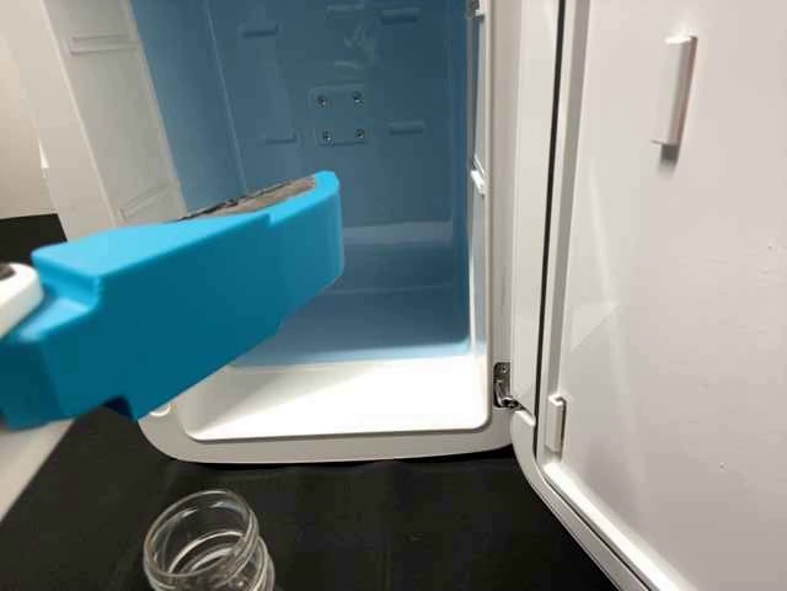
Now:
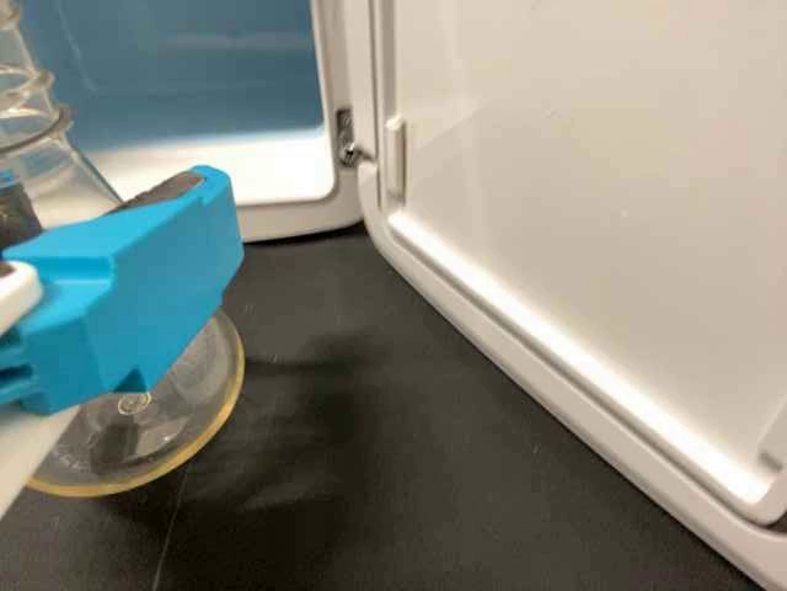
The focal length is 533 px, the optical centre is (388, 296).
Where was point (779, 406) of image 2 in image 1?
out of view
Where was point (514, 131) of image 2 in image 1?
[685, 459]
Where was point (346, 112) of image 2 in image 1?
[504, 364]
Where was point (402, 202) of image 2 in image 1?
[558, 456]
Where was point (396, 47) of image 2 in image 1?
[561, 346]
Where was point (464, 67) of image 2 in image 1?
[632, 391]
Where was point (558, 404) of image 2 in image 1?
out of view
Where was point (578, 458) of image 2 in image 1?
out of view
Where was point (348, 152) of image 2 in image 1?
[505, 400]
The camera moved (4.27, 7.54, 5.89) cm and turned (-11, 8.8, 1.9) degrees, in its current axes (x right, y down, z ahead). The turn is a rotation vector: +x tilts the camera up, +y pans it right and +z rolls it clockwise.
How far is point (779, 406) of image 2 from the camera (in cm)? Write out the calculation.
Same point in image 1: out of view, so can't triangulate
Estimated depth: about 13.8 cm
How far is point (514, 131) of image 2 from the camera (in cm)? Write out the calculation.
Same point in image 1: (685, 459)
Lens distortion: small
With the camera's turn undone = (685, 459) rotated by (11, -8.8, -1.9) degrees = (580, 337)
Disparity in y = 337 - 131 = 206 px
Pixels from centre = 337 - 296 = 41 px
Depth = (focal length * move down - pixels from centre * move ahead) / disparity = (533 * 7.54 - 41 * 5.89) / 206 = (4018.82 - 241.49) / 206 = 3777.33 / 206 = 18.3 cm
